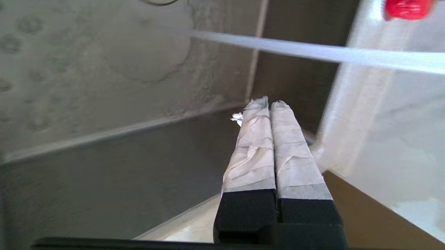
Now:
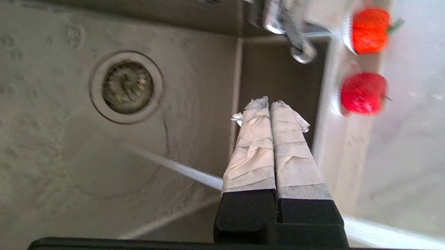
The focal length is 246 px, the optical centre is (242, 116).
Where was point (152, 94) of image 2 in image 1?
out of view
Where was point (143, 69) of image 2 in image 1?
out of view
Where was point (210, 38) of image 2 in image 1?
out of view
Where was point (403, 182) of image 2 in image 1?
[430, 99]
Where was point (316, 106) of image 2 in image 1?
[357, 3]
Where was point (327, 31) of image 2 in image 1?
out of view
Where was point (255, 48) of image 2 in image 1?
out of view
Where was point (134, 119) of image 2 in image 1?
out of view
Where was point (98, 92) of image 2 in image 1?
out of view
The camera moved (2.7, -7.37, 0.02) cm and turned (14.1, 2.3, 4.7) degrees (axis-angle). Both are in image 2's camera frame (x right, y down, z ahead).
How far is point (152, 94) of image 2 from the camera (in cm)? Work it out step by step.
In image 1: out of view, so can't triangulate
Depth ≈ 40.2 cm
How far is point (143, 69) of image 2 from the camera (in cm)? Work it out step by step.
In image 1: out of view, so can't triangulate
Depth ≈ 38.8 cm
